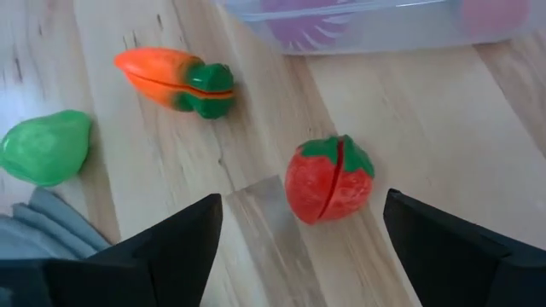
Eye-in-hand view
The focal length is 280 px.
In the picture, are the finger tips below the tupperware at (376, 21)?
yes
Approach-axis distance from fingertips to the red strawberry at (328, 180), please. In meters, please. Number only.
0.019
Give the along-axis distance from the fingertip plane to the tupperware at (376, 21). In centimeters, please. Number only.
4.5
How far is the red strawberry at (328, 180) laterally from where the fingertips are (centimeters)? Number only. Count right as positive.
1.4
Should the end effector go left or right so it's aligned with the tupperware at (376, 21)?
right
